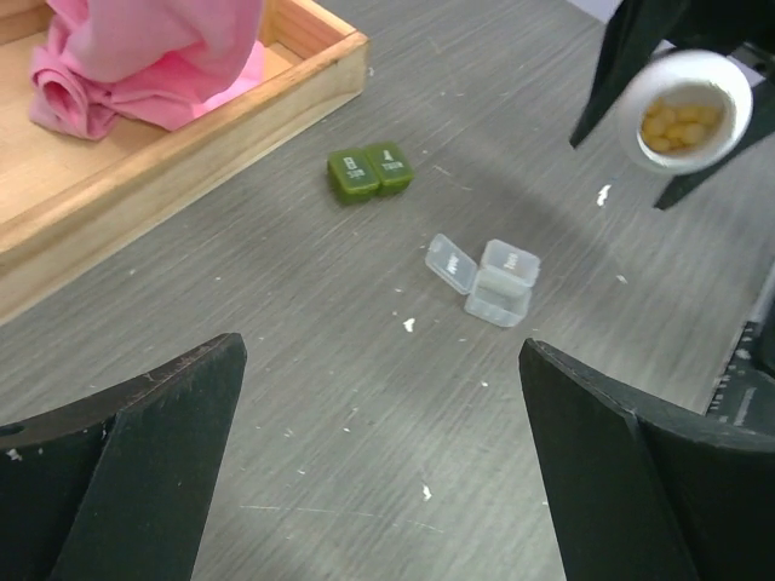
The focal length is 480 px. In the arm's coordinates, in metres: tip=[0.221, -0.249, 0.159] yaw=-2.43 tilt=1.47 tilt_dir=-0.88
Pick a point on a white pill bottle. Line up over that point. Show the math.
White pill bottle: at (682, 81)
Where the gripper would land: (343, 462)
Offset right in the image ≈ 0.112 m
Offset up in the image ≈ 0.102 m
Image right, in the arm's axes = (cos(yaw), sin(yaw)) = (cos(-2.43), sin(-2.43)) = (-0.757, -0.653)
Image up, in the arm's axes = (-sin(yaw), cos(yaw)) = (0.653, -0.757)
Move = offset right × image right + offset up × image up = 0.112 × (-0.757, -0.653) + 0.102 × (0.653, -0.757) = (-0.018, -0.150) m
Goal = tip + move = (0.221, -0.249) + (-0.018, -0.150) = (0.203, -0.399) m
Length of the move = √((-0.018)² + (-0.150)²) = 0.151 m
Lined up already (within 0.02 m)? 0.151 ≥ 0.02, so no
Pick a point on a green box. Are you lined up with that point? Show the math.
Green box: at (391, 166)
Where the gripper would land: (343, 462)
Offset right in the image ≈ 0.023 m
Offset up in the image ≈ 0.212 m
Image right, in the arm's axes = (cos(yaw), sin(yaw)) = (cos(-2.43), sin(-2.43)) = (-0.757, -0.653)
Image up, in the arm's axes = (-sin(yaw), cos(yaw)) = (0.653, -0.757)
Move = offset right × image right + offset up × image up = 0.023 × (-0.757, -0.653) + 0.212 × (0.653, -0.757) = (0.121, -0.176) m
Goal = tip + move = (0.221, -0.249) + (0.121, -0.176) = (0.342, -0.425) m
Length of the move = √(0.121² + (-0.176)²) = 0.214 m
Lined up (within 0.02 m)? 0.214 ≥ 0.02, so no
